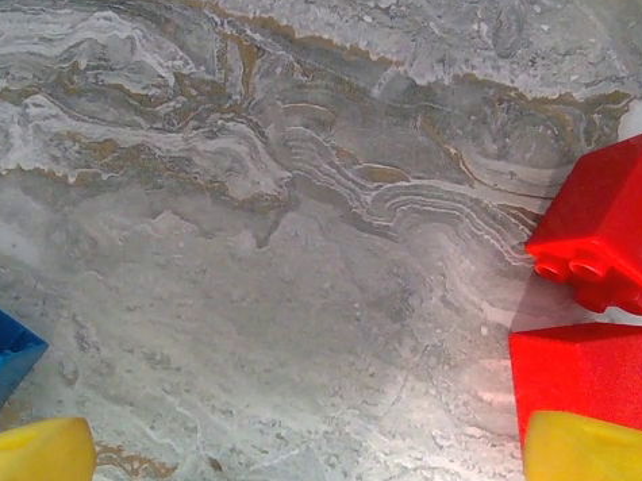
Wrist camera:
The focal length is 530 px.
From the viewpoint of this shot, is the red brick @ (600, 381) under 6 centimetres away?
no
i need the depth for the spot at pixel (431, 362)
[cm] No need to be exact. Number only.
16
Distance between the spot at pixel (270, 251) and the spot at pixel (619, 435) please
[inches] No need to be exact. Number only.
4
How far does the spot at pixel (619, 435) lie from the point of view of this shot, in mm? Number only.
80
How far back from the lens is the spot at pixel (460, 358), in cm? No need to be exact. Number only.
16
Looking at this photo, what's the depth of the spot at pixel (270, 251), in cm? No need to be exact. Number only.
15
